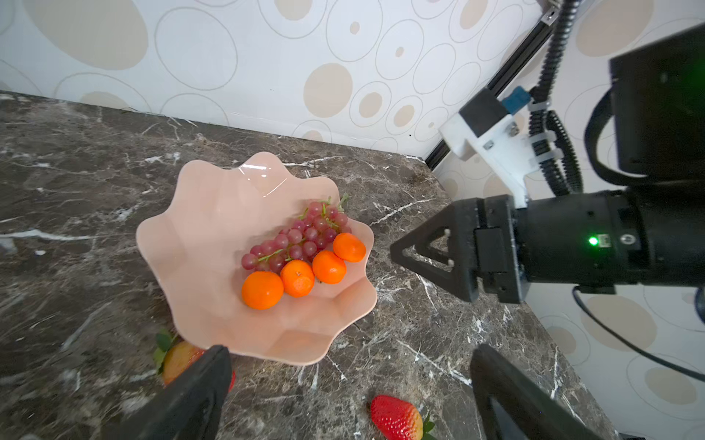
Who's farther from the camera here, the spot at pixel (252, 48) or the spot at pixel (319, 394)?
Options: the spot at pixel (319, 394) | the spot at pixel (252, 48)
the spot at pixel (252, 48)

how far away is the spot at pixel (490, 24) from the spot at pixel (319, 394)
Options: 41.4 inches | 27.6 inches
27.6 inches

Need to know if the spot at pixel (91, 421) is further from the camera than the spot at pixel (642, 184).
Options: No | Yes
Yes

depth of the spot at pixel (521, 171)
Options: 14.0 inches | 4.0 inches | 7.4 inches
7.4 inches

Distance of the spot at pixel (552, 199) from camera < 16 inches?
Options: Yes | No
Yes

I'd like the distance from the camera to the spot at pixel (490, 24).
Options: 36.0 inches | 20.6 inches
20.6 inches

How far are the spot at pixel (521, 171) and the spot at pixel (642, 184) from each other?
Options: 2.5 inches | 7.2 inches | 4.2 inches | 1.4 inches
2.5 inches

